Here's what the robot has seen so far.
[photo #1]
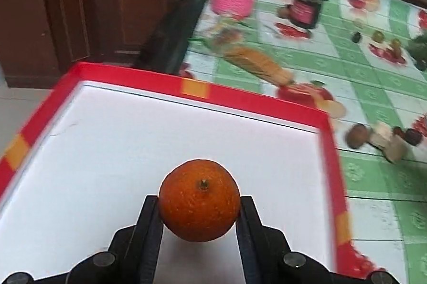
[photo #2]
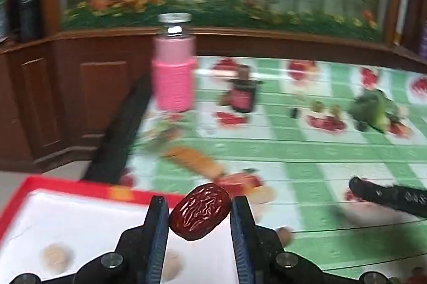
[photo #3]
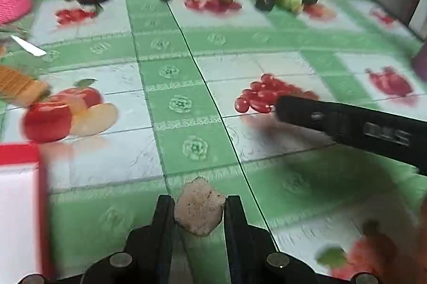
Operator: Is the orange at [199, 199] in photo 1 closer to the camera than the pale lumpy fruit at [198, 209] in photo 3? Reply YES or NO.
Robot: YES.
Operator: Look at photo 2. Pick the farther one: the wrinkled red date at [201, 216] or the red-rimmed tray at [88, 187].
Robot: red-rimmed tray
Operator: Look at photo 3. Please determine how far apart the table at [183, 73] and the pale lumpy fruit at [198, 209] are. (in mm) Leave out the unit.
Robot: 188
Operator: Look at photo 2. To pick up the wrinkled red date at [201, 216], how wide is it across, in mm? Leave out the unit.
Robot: 17
